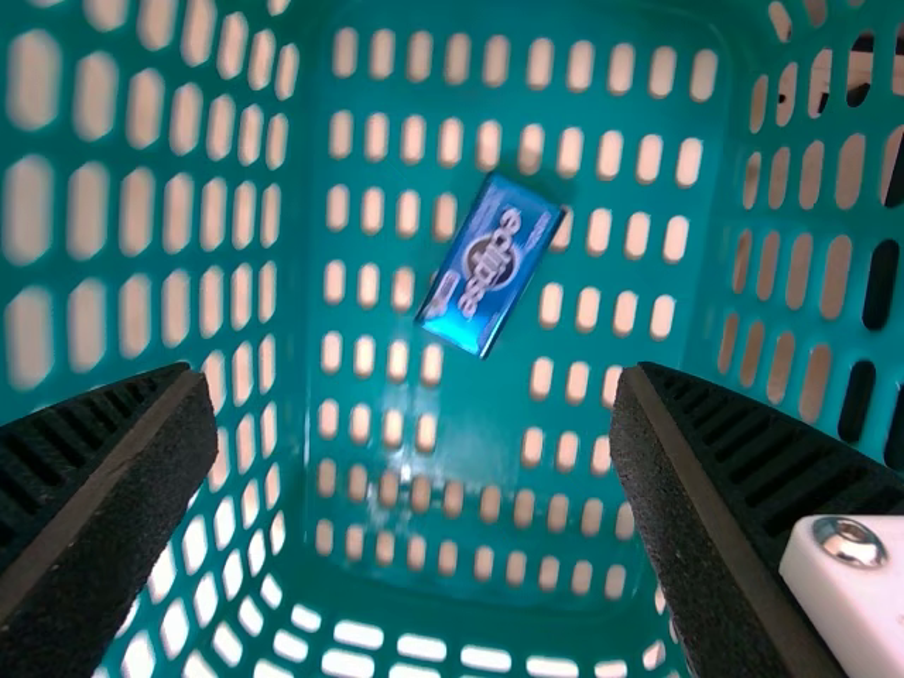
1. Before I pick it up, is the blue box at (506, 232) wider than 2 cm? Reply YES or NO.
YES
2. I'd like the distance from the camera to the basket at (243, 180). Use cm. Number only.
22.3
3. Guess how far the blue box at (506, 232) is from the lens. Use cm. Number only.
24.4
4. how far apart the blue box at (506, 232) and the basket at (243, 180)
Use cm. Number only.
11.2
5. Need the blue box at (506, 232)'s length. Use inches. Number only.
3.0
